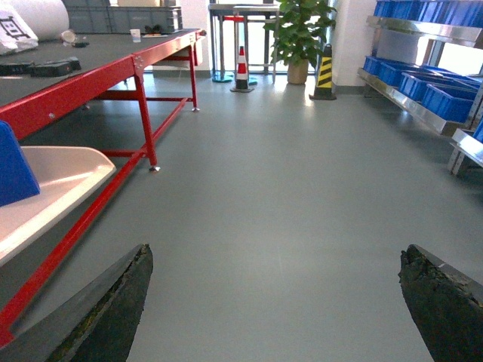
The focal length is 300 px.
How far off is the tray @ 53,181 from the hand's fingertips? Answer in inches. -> 12.9 in
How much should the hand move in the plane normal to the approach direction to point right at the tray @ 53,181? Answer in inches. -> left 9.0 in / down 3.7 in
